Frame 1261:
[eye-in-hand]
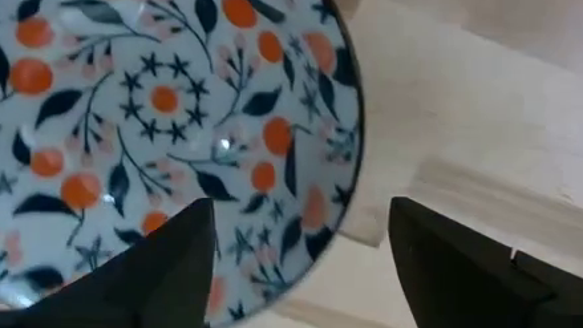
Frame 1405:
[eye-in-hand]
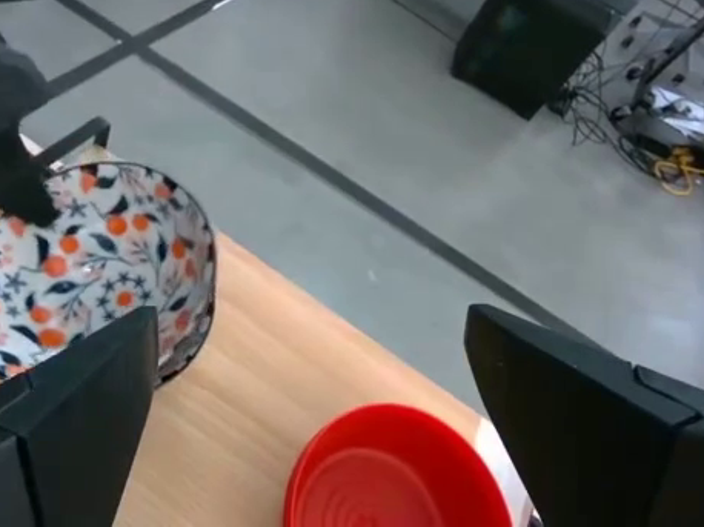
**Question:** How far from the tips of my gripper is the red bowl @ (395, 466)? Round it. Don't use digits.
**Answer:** Twenty-three centimetres

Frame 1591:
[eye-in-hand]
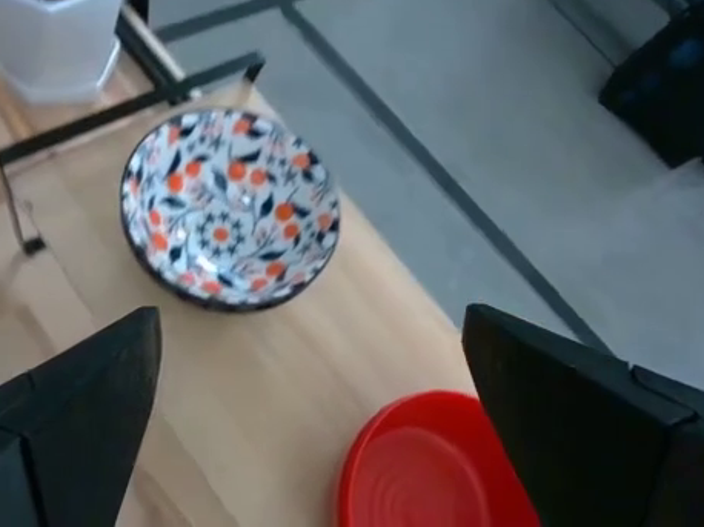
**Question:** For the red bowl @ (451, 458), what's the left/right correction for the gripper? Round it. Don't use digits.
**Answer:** Right by nine centimetres

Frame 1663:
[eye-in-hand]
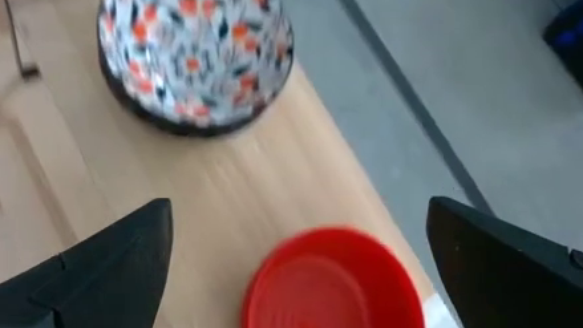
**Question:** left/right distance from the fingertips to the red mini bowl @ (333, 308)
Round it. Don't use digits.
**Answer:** Right by three centimetres

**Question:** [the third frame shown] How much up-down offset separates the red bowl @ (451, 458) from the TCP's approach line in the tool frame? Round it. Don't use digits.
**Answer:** Down by sixteen centimetres

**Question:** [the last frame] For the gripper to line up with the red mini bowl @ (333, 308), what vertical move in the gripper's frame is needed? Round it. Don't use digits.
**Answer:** Down by sixteen centimetres

